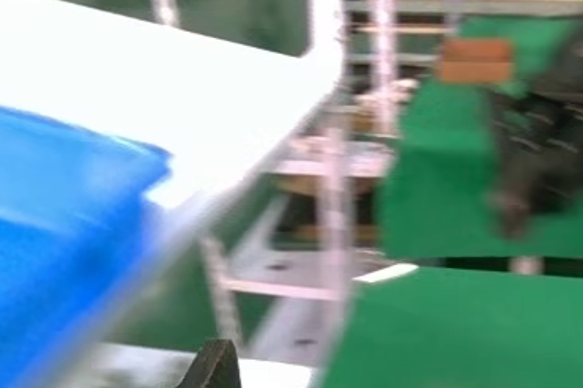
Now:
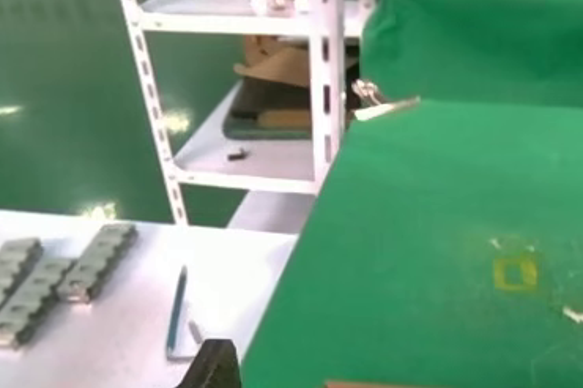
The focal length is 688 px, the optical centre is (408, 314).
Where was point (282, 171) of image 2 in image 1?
[310, 280]
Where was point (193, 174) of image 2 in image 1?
[242, 282]
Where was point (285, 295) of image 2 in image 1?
out of view
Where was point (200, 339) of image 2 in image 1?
out of view
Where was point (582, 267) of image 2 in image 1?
out of view
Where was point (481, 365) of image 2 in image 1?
out of view
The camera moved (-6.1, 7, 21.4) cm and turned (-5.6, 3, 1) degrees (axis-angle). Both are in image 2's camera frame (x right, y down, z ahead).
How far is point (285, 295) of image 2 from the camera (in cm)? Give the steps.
In image 1: out of view, so can't triangulate
Depth by eye ≈ 47.4 cm
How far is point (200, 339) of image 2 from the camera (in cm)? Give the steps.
In image 1: out of view, so can't triangulate
Depth by eye ≈ 59.4 cm
